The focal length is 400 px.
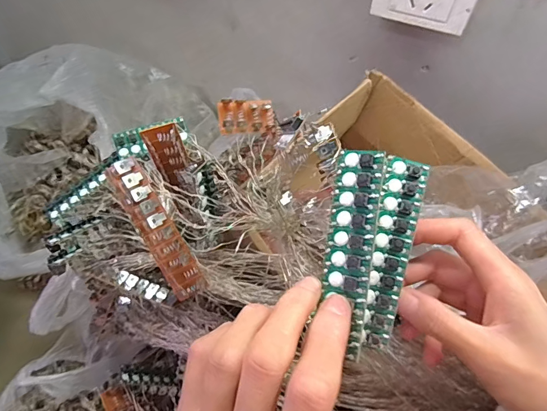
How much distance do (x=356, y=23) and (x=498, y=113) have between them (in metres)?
0.188

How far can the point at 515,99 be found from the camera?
1.402 ft

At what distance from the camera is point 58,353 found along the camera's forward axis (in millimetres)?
432

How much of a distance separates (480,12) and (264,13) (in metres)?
0.232

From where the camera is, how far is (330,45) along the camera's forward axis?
1.535 ft

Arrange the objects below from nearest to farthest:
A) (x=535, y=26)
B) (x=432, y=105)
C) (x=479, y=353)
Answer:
(x=479, y=353)
(x=535, y=26)
(x=432, y=105)

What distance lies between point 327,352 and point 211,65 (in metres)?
0.513

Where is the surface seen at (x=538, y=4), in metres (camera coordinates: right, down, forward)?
(0.233, -0.177, 0.350)

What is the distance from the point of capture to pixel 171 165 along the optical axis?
0.252m

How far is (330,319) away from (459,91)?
384 mm

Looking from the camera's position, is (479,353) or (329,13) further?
(329,13)

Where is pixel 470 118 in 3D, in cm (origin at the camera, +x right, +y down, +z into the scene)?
(23.0, -10.1, 46.5)

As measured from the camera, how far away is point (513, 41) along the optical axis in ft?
1.259

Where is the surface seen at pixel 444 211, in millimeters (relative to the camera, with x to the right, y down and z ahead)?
(156, 5, 363)

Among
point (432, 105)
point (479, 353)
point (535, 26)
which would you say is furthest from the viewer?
point (432, 105)

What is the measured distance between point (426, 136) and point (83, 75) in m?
0.443

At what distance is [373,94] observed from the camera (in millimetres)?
425

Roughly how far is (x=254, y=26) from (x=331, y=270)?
0.400 m

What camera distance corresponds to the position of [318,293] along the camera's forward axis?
0.178m

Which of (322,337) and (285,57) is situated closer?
(322,337)

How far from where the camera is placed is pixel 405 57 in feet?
1.443

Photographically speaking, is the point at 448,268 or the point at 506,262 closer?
the point at 506,262

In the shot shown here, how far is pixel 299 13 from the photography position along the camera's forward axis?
0.454 m
